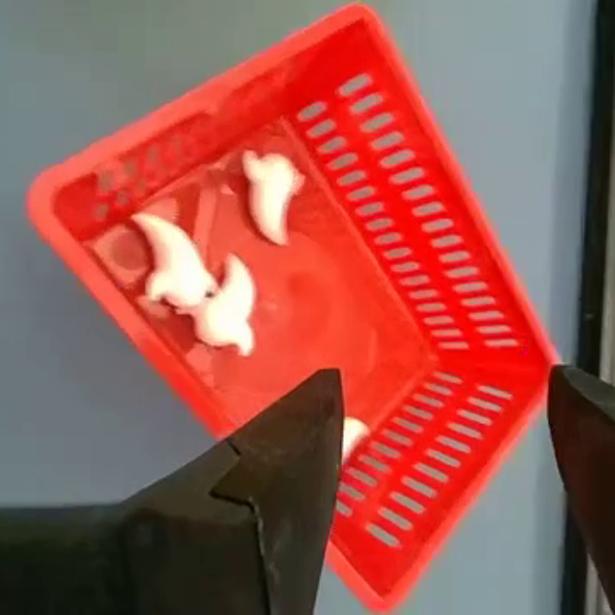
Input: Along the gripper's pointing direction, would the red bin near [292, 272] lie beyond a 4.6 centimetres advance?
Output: yes
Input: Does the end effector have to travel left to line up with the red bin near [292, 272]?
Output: yes
